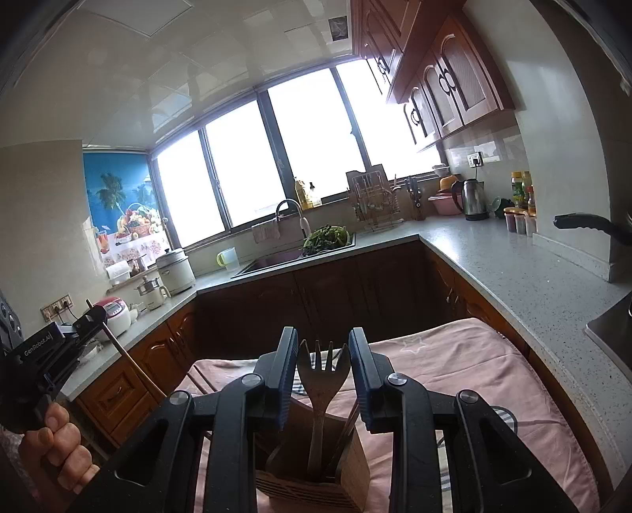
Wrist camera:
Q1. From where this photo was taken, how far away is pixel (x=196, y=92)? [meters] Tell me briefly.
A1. Close to 1.37 metres.

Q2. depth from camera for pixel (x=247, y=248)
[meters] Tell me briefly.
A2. I'd say 1.94 metres.

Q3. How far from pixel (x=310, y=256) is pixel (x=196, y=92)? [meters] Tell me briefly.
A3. That's roughly 1.65 metres.

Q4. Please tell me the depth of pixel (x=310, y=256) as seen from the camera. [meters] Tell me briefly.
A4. 1.39 metres or so.

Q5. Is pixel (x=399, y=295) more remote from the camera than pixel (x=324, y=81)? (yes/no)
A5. no

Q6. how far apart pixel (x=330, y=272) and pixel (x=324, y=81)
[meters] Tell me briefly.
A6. I'd say 1.66 metres.

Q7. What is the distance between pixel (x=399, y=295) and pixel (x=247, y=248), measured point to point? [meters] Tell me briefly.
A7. It comes to 1.26 metres.

